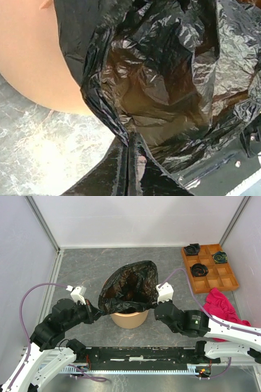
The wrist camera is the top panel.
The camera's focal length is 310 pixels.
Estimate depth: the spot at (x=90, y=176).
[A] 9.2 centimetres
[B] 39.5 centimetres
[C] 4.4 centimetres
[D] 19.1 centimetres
[A] 9.2 centimetres
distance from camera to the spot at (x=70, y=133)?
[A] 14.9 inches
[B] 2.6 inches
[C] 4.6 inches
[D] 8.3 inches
[A] 14.9 inches
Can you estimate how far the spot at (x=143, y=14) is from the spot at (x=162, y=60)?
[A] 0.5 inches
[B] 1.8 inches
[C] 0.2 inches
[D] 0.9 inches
[D] 0.9 inches
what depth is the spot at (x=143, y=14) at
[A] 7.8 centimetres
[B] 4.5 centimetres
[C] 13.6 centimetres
[C] 13.6 centimetres
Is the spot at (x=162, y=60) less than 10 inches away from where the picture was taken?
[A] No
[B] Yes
[B] Yes
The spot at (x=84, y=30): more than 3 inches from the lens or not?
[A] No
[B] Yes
[B] Yes
